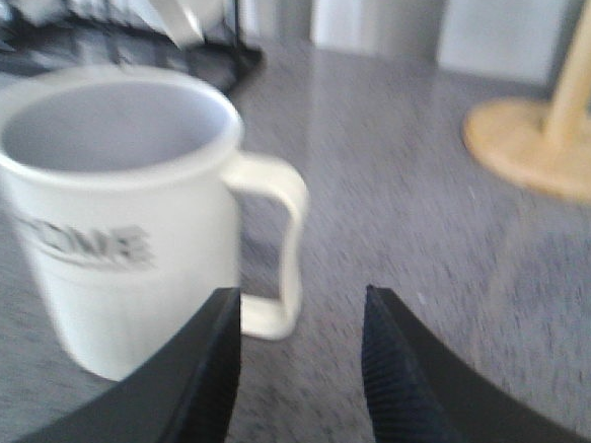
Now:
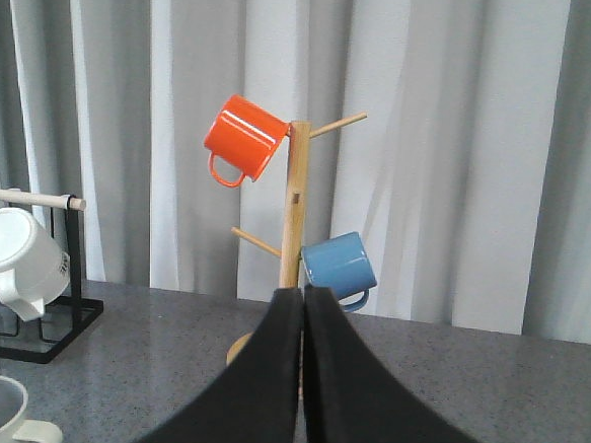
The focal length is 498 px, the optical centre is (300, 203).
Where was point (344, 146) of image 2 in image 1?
out of view
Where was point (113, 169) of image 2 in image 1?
out of view
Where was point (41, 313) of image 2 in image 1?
[196, 34]
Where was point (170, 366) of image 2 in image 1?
[379, 135]
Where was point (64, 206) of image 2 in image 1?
out of view
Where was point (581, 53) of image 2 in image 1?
out of view
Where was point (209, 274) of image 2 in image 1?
[399, 28]
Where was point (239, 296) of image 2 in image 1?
[442, 62]
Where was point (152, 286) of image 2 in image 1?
[318, 43]
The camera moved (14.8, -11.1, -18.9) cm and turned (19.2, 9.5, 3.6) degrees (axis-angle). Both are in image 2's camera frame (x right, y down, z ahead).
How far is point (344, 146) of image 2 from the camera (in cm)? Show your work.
Same point in image 1: out of view, so can't triangulate
Depth ≈ 66.7 cm
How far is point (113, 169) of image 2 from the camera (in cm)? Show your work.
Same point in image 1: out of view, so can't triangulate
Depth ≈ 74.7 cm
